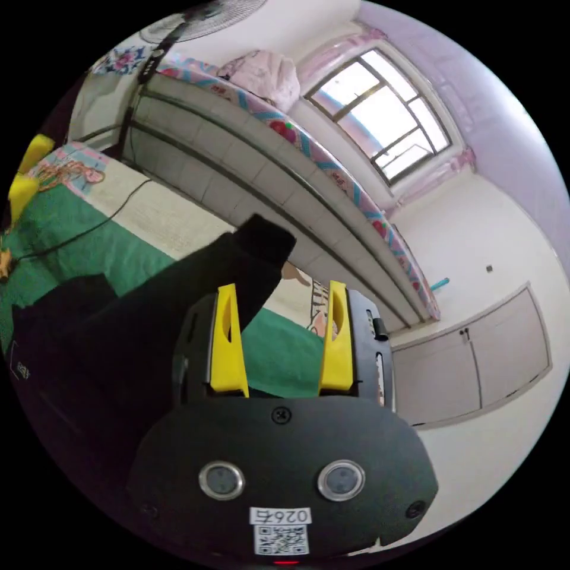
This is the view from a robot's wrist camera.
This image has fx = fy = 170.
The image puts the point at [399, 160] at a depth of 211.6 centimetres.
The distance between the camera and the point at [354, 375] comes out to 6.2 centimetres.
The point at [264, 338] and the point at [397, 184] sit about 360.2 centimetres from each other.
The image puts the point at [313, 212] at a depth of 110.5 centimetres.
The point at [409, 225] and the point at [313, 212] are 270.2 centimetres apart.
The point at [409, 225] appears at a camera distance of 257.4 centimetres.
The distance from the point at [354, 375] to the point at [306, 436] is 3.4 centimetres.
